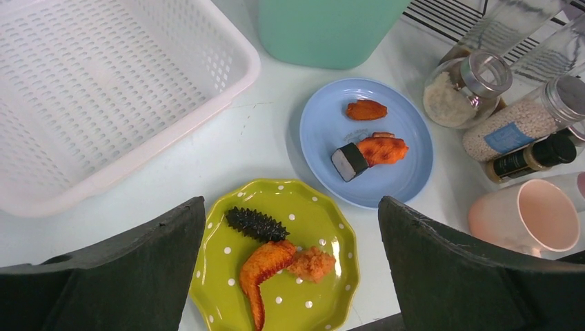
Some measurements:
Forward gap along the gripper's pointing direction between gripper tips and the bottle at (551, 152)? 17.3 cm
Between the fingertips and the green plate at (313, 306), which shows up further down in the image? the green plate at (313, 306)
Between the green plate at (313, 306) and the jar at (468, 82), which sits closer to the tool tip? the green plate
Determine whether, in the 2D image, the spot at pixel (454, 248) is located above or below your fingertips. below
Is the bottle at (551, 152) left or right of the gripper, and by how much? right: 33.0 cm
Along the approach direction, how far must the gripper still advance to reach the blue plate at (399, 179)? 17.4 cm
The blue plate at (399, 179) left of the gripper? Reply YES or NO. NO
